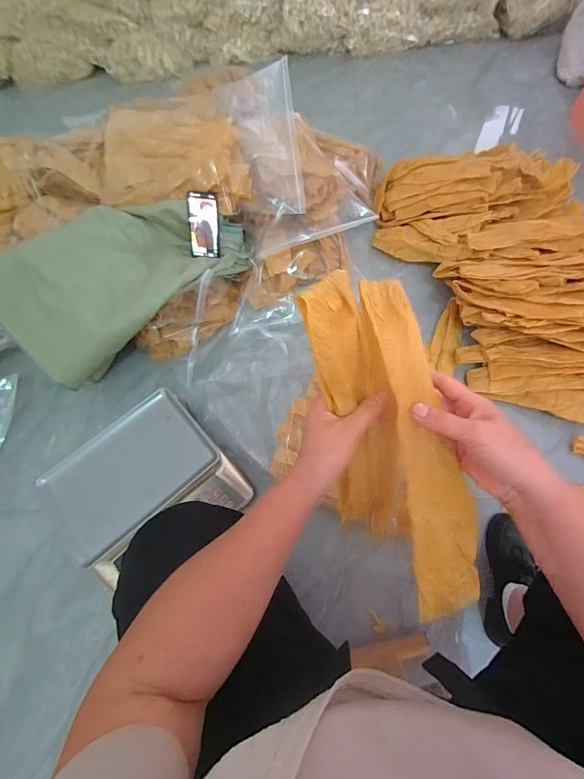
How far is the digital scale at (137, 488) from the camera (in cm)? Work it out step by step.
Opposite edges: (68, 547), (213, 442)
Actual size across the line of sight ≈ 41.0 cm
Apparent size = √((213 - 68)² + (547 - 442)²) = 179 px
Focal length ≈ 330 px
Distance from the camera = focal length · actual size / apparent size = 330 · 41.0 / 179 = 75.6 cm
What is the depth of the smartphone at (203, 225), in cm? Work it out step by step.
Opposite edges: (201, 192), (206, 257)
Actual size across the line of sight ≈ 17.7 cm
Apparent size = √((206 - 201)² + (257 - 192)²) = 65 px
Distance from the camera = focal length · actual size / apparent size = 330 · 17.7 / 65 = 89.9 cm
